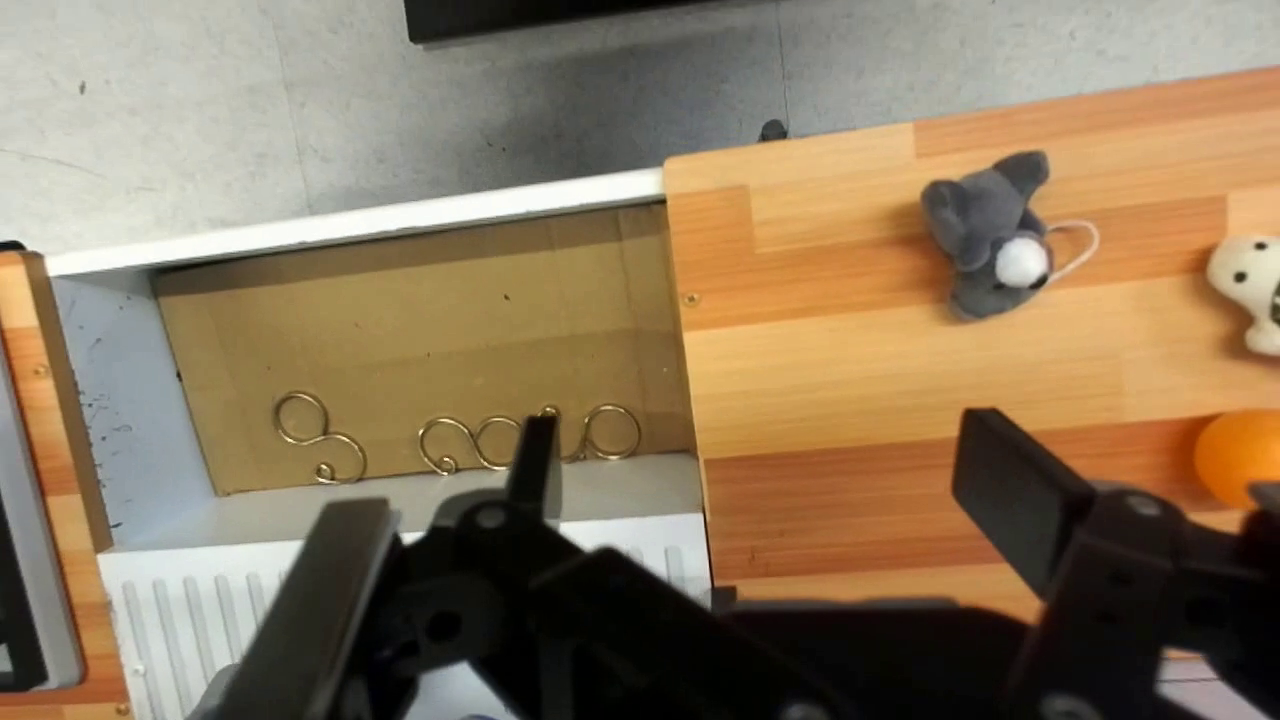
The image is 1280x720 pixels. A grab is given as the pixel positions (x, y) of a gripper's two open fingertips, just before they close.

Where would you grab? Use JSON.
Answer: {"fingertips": [[907, 266], [1060, 217]]}

